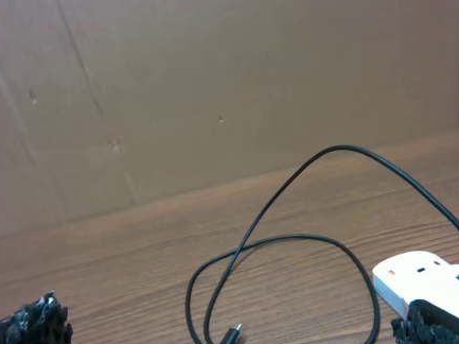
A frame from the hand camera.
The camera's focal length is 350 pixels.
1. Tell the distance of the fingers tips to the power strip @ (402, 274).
Around 10.2 inches
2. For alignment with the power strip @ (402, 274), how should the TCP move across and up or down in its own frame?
Right: 5.7 inches; down: 4.9 inches
